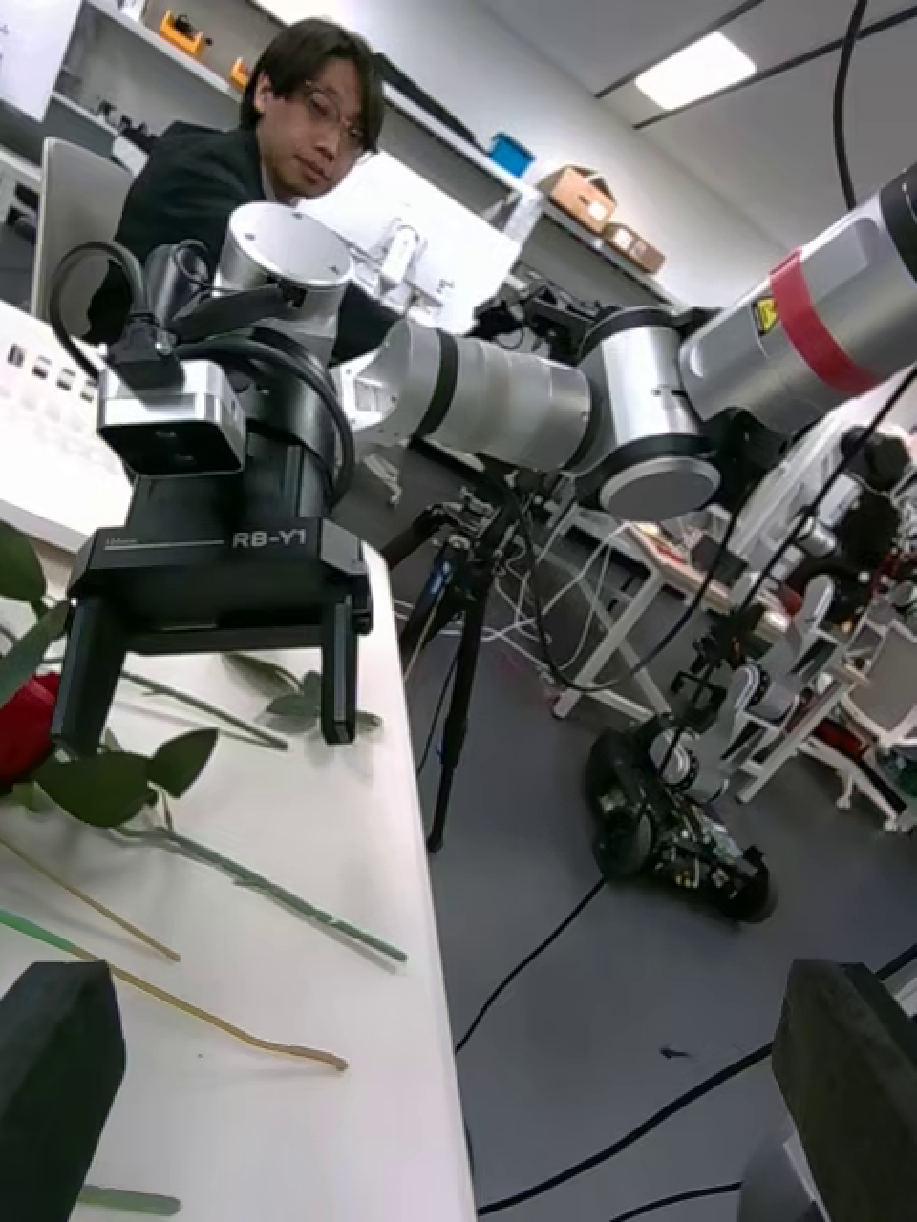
If you swept your eyes down from the top edge of the picture, which of the computer monitor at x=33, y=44 or the leaf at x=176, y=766 would you come to first?
=> the computer monitor
Suppose I mirror this picture across its horizontal axis. Would the computer monitor then appear on the left or right?
=> left
Is the computer monitor neither left of the centre nor in the exact middle of the photo?
=> no
Which direction should the leaf be pushed, toward the camera or away from the camera, so it ends up the same distance from the lens as the computer monitor?
=> away from the camera
Scanning the photo from top to bottom, which of the computer monitor or the leaf would you reach first?
=> the computer monitor
